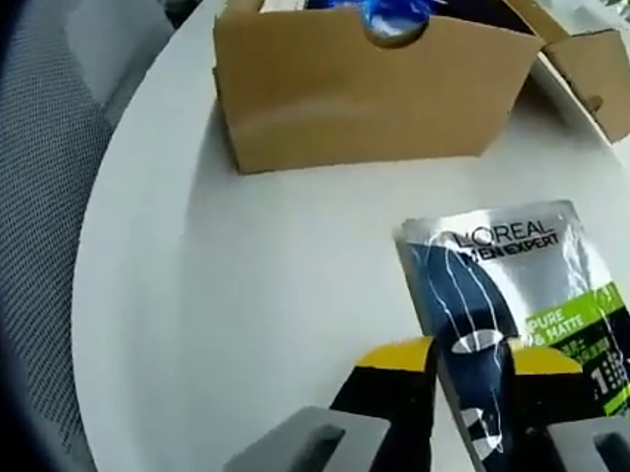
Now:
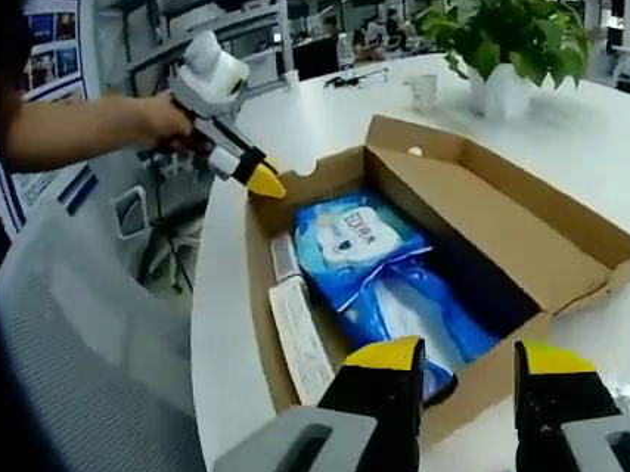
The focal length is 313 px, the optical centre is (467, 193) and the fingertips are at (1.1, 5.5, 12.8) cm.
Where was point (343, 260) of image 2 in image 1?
out of view
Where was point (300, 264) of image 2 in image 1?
out of view
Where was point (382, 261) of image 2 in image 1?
out of view
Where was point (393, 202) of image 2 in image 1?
out of view
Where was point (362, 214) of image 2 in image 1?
out of view
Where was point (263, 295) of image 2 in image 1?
out of view
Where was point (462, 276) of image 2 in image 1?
[468, 15]
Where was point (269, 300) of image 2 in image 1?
out of view
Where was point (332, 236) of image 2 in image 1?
out of view
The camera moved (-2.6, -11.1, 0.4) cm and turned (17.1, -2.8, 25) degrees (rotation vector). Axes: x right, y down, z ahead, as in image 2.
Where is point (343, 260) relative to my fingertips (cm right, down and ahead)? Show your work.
Match in image 1: out of view, so can't triangulate
Depth ≈ 25.8 cm
Right of the camera ≈ -11.0 cm
Down from the camera ≈ 5.9 cm
From the fingertips = (right, down, depth) − fingertips = (-11.0, 5.9, 25.8) − (1.1, 5.5, 12.8) = (-12.1, 0.4, 13.0) cm
Is that point where the fingertips would close? no
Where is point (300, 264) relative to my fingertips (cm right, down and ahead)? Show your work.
Match in image 1: out of view, so can't triangulate
Depth ≈ 27.0 cm
Right of the camera ≈ -16.4 cm
Down from the camera ≈ 7.0 cm
From the fingertips = (right, down, depth) − fingertips = (-16.4, 7.0, 27.0) − (1.1, 5.5, 12.8) = (-17.5, 1.5, 14.2) cm
Is that point where the fingertips would close? no
